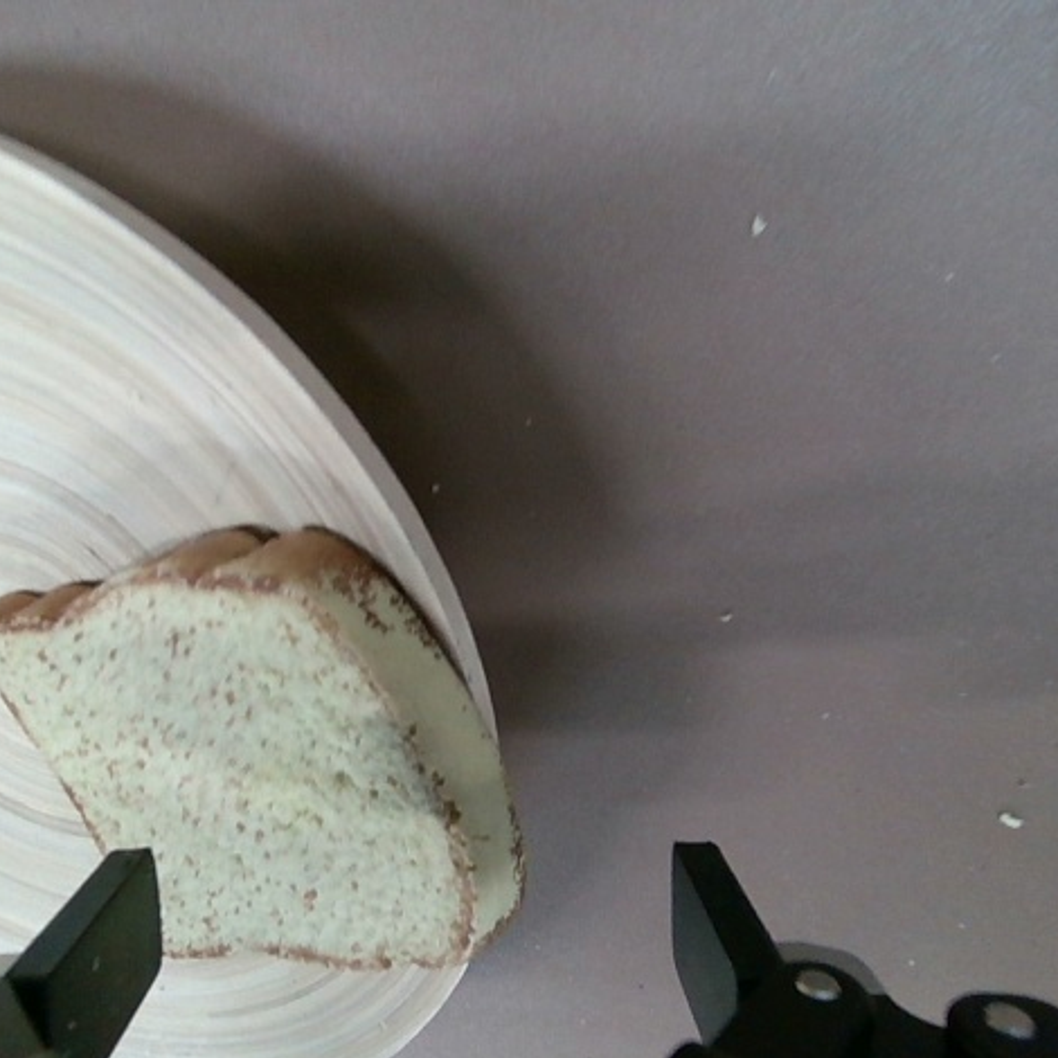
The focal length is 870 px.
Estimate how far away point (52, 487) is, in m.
0.216
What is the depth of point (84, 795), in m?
0.209
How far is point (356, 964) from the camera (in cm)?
20.4
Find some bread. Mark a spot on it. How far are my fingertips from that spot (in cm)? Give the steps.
Where the fingertips would meet: at (416, 860), depth ~ 16.4 cm
Bread: at (246, 707), depth ~ 17.7 cm
Forward = object depth - fingertip depth = 17.7 - 16.4 = 1.3 cm
Right of the fingertips ~ -3.5 cm
Down from the fingertips ~ -2.6 cm
Total distance = sqrt(forward**2 + right**2 + down**2) = sqrt(1.3**2 + (-3.5)**2 + (-2.6)**2) = 4.5 cm
